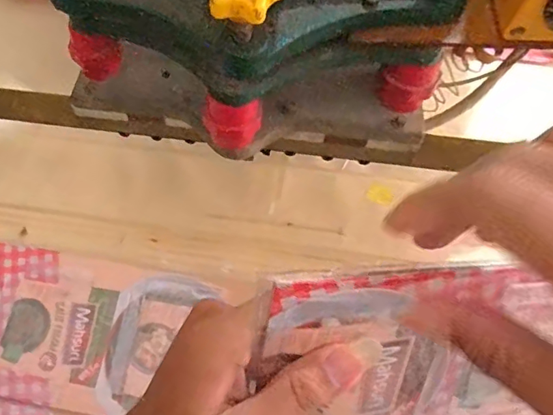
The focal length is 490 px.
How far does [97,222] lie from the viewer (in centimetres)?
43.4

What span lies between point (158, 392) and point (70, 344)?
18.3cm

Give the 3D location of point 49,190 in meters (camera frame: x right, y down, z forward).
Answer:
(-0.216, -0.016, 0.441)

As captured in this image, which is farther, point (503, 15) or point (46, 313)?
point (46, 313)

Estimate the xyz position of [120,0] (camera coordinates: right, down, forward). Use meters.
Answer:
(-0.098, -0.129, 0.293)

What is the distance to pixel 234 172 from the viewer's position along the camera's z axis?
0.456m

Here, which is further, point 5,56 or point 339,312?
point 5,56

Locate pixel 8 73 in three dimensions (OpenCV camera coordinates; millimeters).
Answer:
(-310, -154, 523)

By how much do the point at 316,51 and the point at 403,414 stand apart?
0.207 metres

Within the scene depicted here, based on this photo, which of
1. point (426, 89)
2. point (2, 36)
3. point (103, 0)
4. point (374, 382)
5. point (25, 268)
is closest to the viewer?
point (374, 382)

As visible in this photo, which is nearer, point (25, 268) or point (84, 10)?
point (84, 10)

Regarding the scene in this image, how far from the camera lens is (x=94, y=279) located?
0.403 meters

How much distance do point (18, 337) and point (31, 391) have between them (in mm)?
46

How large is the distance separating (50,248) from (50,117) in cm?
13.3

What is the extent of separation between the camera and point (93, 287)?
400mm

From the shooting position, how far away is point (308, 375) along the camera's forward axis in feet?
0.723

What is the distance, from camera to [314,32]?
286mm

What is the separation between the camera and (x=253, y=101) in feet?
1.004

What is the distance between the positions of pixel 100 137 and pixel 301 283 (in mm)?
331

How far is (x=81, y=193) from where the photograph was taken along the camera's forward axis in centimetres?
44.4

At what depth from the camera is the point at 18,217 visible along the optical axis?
0.427 m

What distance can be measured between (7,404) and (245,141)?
0.909 feet

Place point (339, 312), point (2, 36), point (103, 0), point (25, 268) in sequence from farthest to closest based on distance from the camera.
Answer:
point (2, 36), point (25, 268), point (103, 0), point (339, 312)
